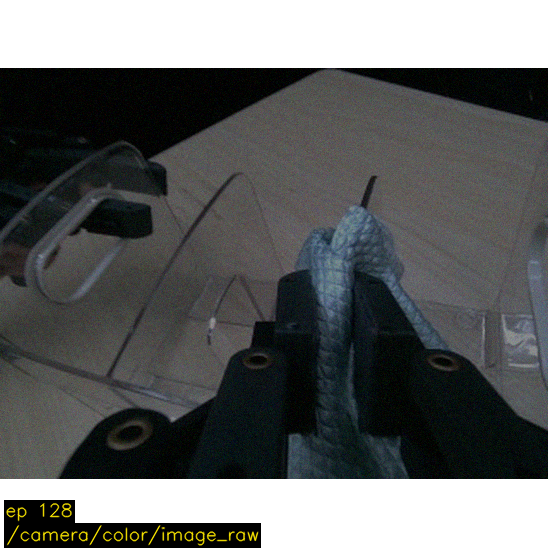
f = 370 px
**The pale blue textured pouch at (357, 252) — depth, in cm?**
12 cm

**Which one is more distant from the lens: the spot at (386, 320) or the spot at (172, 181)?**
the spot at (172, 181)

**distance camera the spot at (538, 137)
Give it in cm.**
38 cm

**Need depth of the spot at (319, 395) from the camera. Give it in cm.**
9 cm

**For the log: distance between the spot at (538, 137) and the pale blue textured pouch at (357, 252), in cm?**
40 cm

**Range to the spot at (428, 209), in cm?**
35 cm

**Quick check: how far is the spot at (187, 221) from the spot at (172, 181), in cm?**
9 cm

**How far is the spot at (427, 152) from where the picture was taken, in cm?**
41 cm

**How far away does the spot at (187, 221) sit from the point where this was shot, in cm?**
42 cm

